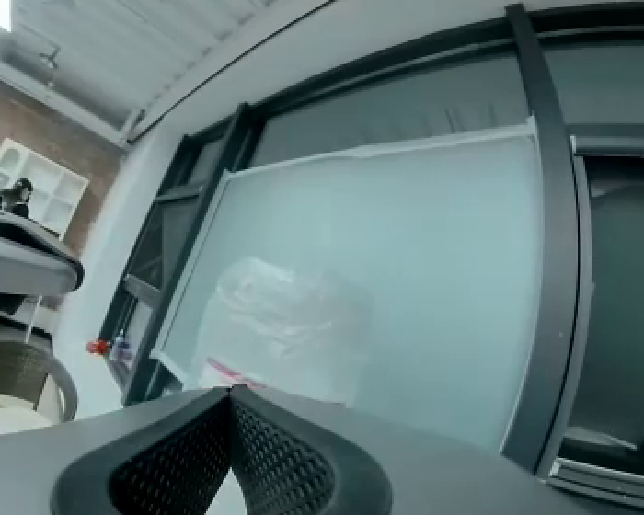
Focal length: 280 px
Camera-to-bottle located at column 124, row 348 range?
Answer: 1.77 m
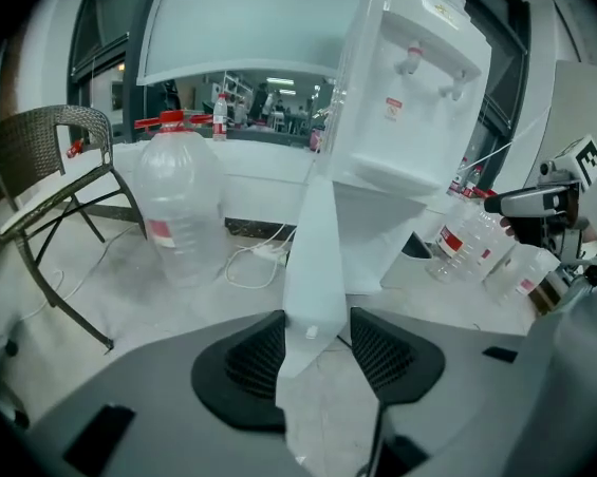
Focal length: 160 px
Camera-to-point column 224, row 212 range?
Answer: 0.68 m
